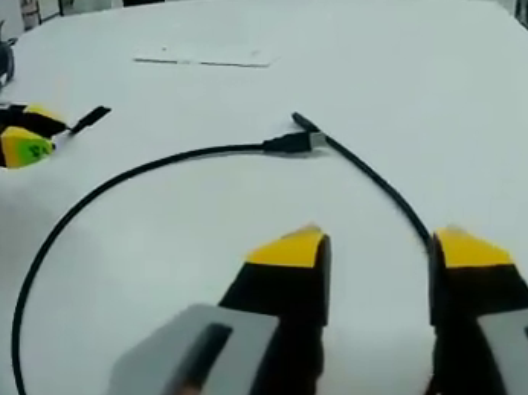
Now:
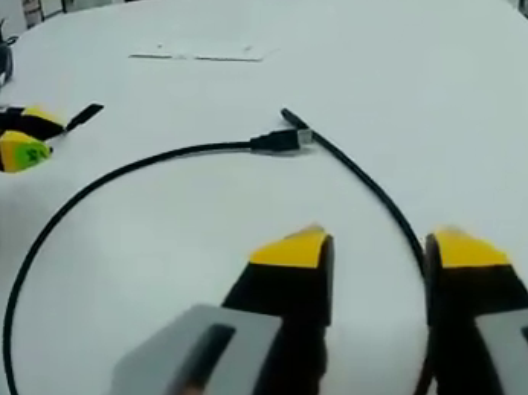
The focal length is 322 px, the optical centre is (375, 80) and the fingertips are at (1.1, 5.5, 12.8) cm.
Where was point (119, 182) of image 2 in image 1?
[130, 183]
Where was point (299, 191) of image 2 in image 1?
[307, 193]
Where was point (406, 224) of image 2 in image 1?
[421, 226]
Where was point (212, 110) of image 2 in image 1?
[222, 114]
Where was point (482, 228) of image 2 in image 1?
[482, 229]
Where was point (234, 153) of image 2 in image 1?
[247, 155]
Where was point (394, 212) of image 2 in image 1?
[410, 215]
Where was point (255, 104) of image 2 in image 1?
[263, 108]
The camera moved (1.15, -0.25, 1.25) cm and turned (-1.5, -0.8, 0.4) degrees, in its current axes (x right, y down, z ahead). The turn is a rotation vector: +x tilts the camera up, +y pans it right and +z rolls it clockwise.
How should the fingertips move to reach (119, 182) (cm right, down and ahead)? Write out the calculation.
Match in image 1: (130, 183)
Lens distortion: too large to triangulate
Depth ≈ 20.2 cm
Right of the camera ≈ -22.1 cm
Down from the camera ≈ 8.8 cm
Offset = (right, down, depth) - fingertips = (-22.1, 8.8, 20.2) - (1.1, 5.5, 12.8) = (-23.2, 3.3, 7.4) cm
Would the fingertips close on that exact spot? no
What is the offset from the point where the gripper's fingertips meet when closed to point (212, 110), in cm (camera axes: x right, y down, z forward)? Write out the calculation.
Match in image 1: (222, 114)
Lens distortion: too large to triangulate
Depth ≈ 31.6 cm
Right of the camera ≈ -17.6 cm
Down from the camera ≈ 3.3 cm
Offset = (right, down, depth) - fingertips = (-17.6, 3.3, 31.6) - (1.1, 5.5, 12.8) = (-18.7, -2.2, 18.8) cm
Would the fingertips close on that exact spot? no
